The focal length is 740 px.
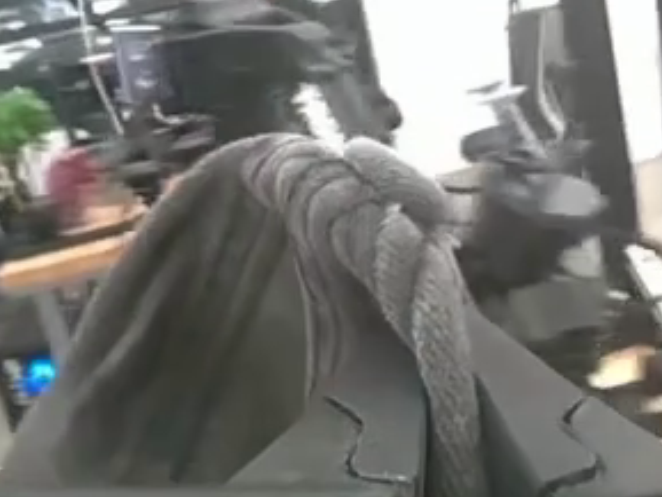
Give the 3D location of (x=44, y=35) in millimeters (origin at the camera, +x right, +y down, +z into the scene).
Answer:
(-1661, -1242, 4319)

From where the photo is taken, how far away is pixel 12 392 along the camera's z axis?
2.494 metres

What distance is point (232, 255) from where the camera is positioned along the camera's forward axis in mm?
134

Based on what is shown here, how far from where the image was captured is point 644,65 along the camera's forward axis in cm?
312.4

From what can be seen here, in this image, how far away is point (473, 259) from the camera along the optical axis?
48.0 cm

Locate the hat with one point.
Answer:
(404,287)

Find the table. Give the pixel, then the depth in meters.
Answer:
(65, 264), 1.824 meters

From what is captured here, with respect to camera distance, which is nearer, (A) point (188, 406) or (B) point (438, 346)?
(B) point (438, 346)

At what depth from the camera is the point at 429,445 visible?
0.257 ft

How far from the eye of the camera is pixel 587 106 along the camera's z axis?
2.260 ft

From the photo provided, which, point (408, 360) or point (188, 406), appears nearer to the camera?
point (408, 360)

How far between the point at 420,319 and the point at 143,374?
70 millimetres

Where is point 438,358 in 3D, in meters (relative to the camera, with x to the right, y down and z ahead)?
(0.012, 0.012, 0.084)

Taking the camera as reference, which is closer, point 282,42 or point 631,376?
point 631,376

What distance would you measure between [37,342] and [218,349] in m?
2.473

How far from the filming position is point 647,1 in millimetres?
2989

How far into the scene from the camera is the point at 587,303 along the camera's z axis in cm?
41.2

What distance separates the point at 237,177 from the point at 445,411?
6.7 cm
